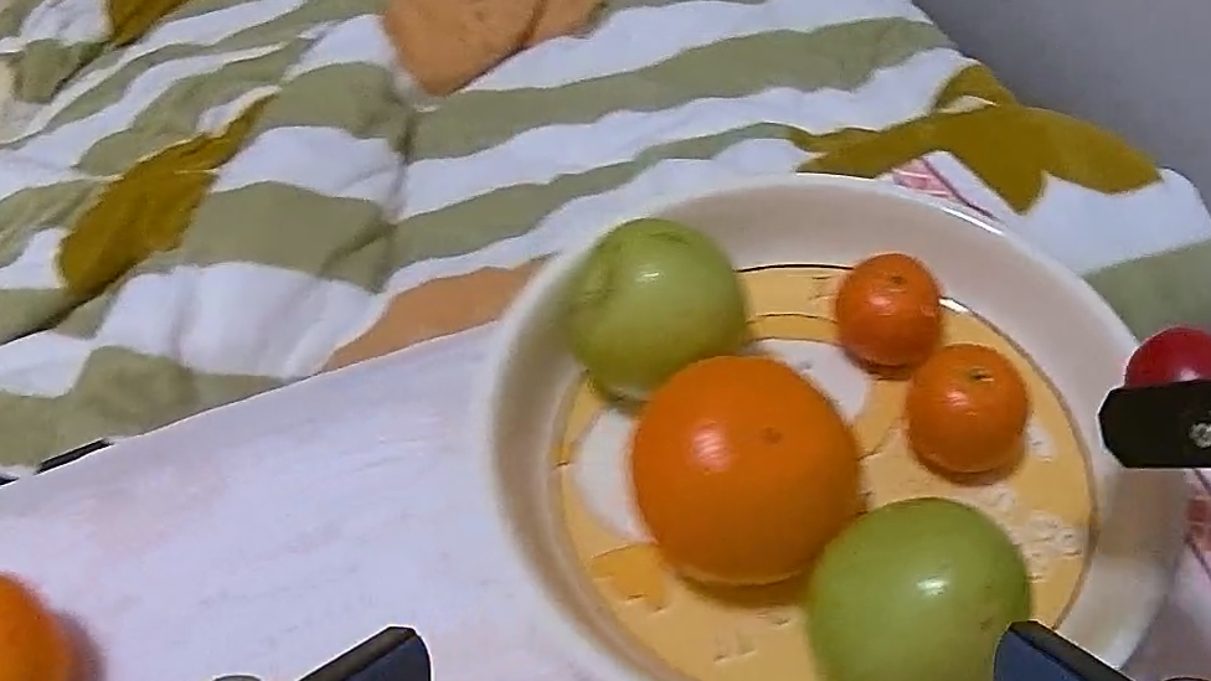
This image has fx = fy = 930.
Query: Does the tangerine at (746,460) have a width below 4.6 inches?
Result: Yes.
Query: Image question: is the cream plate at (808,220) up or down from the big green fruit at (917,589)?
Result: up
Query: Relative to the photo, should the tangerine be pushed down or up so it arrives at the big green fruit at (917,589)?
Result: down
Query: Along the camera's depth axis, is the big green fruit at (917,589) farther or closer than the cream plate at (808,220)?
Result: closer
